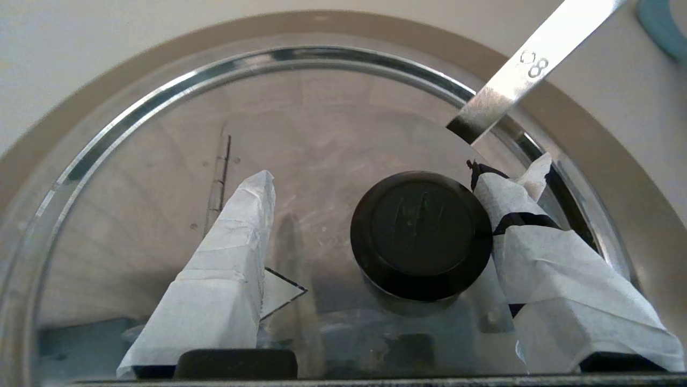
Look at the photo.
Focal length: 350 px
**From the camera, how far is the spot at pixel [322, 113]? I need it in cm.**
About 18.4 cm

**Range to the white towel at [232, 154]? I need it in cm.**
Not visible

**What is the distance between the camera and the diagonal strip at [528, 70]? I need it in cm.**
About 14.5 cm

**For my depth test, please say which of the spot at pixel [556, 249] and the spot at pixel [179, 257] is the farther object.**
The spot at pixel [179, 257]

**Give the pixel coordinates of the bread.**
No bread in this image

